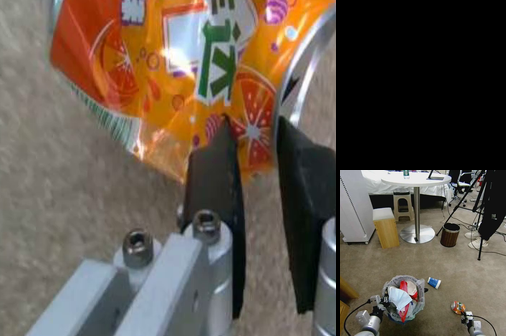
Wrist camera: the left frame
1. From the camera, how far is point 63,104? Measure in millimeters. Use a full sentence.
Point 63,104 has a depth from the camera of 192 mm.
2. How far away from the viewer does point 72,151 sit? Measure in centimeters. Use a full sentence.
Point 72,151 appears at a camera distance of 18.4 cm.
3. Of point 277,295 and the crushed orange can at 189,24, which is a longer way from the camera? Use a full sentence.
Checking point 277,295 against the crushed orange can at 189,24, the farther from the camera turns out to be point 277,295.
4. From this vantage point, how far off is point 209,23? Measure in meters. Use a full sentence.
In this image, the depth of point 209,23 is roughly 0.117 m.
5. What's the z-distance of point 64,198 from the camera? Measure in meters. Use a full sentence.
The camera sees point 64,198 at a depth of 0.178 m.
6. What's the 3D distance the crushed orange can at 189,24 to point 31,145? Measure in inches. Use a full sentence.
The Euclidean distance from the crushed orange can at 189,24 to point 31,145 measures 4.1 in.
